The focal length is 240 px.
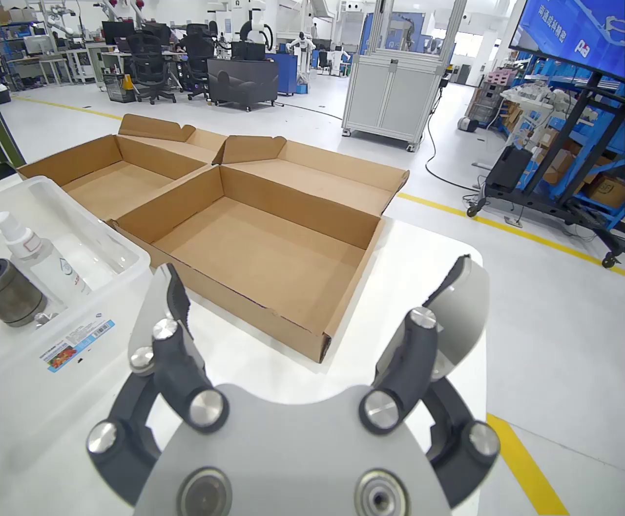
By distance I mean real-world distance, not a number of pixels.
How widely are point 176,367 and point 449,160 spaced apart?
9.583ft

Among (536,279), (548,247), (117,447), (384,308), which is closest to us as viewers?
(117,447)

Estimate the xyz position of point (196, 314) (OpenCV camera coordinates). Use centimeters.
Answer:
(-14.0, 8.5, 28.9)

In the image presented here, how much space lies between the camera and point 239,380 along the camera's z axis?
0.780 feet

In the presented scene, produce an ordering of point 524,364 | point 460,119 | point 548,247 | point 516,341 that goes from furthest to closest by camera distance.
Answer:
1. point 460,119
2. point 548,247
3. point 516,341
4. point 524,364

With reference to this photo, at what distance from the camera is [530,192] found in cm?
156.7

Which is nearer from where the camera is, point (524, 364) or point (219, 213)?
point (219, 213)

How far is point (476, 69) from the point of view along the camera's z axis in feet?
14.92

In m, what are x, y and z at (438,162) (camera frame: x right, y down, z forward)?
(1.312, -0.847, 2.302)

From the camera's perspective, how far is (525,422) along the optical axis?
27.40 inches

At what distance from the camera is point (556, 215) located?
1522 millimetres

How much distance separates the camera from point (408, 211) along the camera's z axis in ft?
5.28

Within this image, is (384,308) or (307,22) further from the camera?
(307,22)

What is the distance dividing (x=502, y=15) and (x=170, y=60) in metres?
6.12

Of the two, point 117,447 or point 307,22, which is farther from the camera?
point 307,22

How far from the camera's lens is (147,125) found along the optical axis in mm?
588

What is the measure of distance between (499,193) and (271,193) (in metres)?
1.83

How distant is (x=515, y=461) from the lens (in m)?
0.62

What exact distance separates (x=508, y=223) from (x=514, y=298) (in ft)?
2.51

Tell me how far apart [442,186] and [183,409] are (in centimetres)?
226.8

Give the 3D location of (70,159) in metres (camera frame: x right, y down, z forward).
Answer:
(-0.512, -0.189, 0.467)

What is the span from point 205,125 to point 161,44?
2056 mm

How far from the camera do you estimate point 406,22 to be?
2.00 meters
